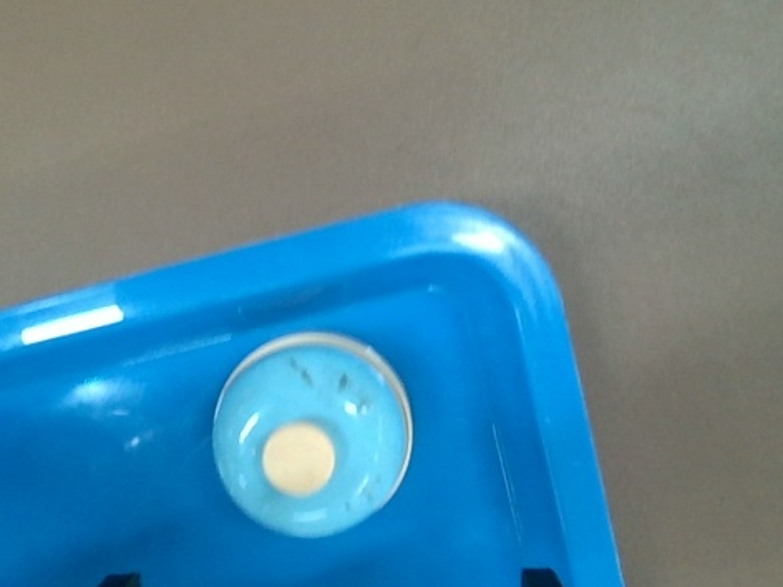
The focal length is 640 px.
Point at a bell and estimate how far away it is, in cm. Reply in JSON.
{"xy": [312, 455], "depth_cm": 17.6}
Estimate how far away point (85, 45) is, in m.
0.212
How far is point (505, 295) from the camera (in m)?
0.182
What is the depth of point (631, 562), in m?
0.220
